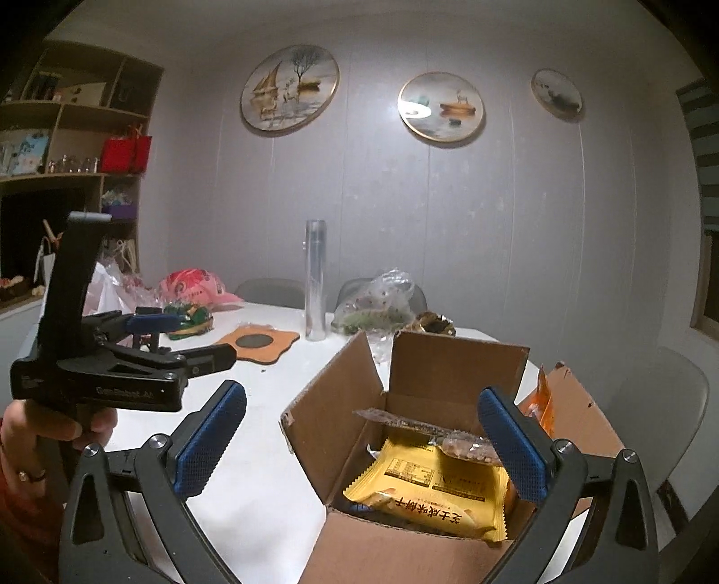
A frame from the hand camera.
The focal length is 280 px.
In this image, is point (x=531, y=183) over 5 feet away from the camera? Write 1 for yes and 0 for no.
0

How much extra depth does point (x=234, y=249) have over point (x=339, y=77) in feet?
1.2

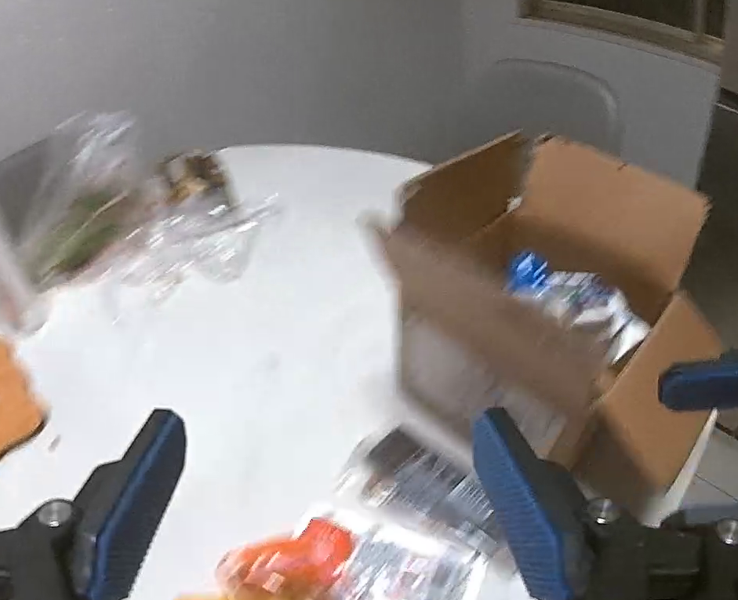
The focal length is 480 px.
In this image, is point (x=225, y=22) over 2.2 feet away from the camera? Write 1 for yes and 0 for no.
1

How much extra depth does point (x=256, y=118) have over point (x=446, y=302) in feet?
3.4

